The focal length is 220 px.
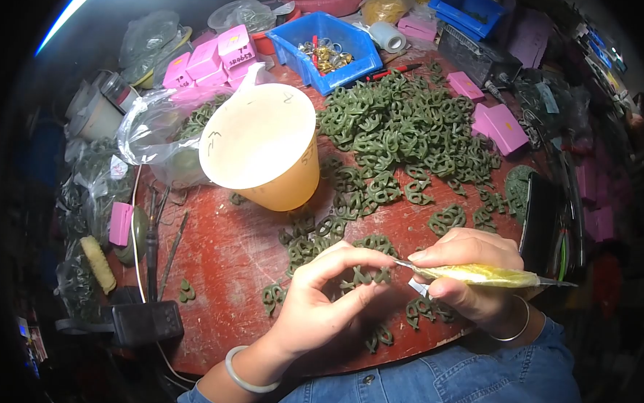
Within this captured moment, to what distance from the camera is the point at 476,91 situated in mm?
300

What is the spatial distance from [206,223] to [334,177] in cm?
19.7

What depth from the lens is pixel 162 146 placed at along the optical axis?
219 millimetres

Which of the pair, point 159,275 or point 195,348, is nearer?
point 195,348

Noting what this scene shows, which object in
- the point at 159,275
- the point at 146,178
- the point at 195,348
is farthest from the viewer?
the point at 146,178

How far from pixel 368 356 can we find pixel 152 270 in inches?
13.65

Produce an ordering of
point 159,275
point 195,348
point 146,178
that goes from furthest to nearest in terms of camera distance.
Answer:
point 146,178, point 159,275, point 195,348

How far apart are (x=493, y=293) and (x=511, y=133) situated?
272 millimetres

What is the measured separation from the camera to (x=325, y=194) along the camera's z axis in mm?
296

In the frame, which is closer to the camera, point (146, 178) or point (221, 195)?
point (221, 195)

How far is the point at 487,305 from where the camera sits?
0.412ft

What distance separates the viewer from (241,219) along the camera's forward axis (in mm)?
296

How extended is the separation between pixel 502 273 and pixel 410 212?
16.9 centimetres

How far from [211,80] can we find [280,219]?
24.9cm

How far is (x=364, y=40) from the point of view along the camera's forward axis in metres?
0.29

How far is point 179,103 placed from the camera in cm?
27.1

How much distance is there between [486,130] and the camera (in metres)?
0.26

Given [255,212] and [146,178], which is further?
[146,178]

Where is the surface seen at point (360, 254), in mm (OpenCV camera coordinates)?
(32, 45, 182)

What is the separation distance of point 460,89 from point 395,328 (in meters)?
0.40

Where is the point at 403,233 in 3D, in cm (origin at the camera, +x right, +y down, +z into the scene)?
(10.2, 4.0, 26.6)

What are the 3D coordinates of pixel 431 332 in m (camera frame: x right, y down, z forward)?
(0.138, 0.166, 0.224)

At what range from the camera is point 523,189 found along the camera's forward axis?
23.8cm
